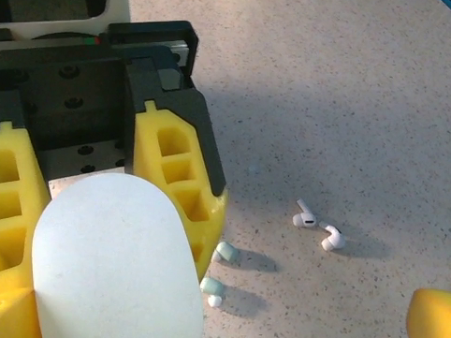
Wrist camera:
In the left-right direction, the case at (114,282) is displaced from the claw by 3 centimetres left.
